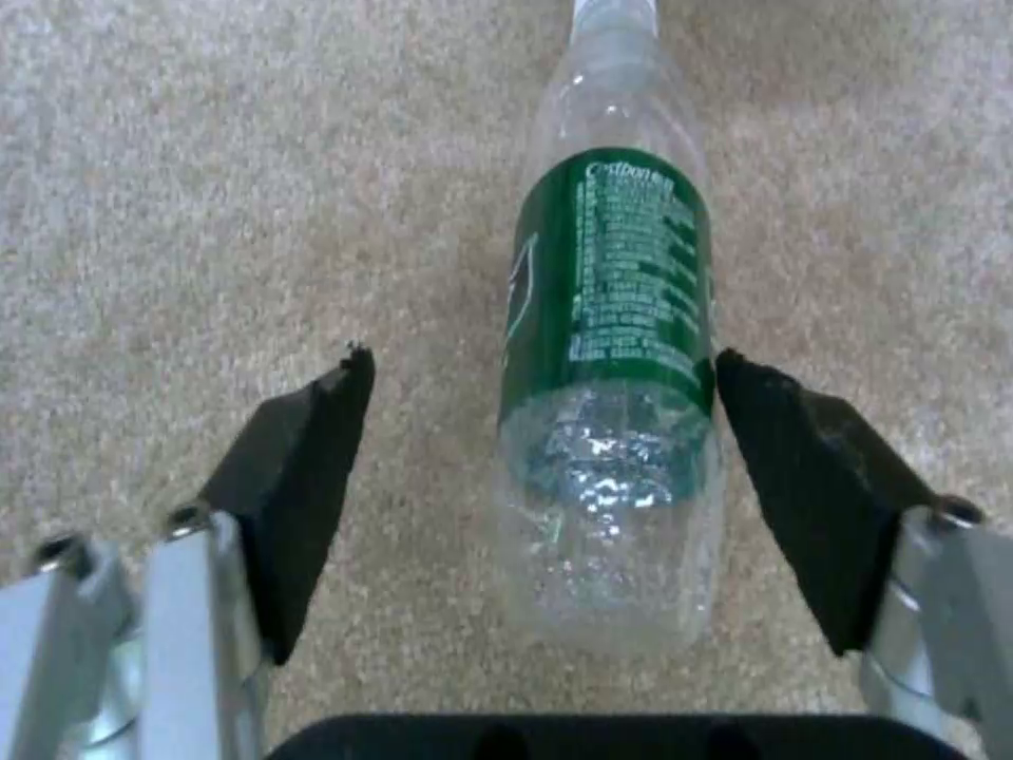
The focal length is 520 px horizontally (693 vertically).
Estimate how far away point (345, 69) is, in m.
0.221
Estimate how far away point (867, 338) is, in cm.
19.9
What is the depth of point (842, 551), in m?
0.087
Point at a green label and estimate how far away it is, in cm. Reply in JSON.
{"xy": [610, 272], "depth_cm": 12.9}
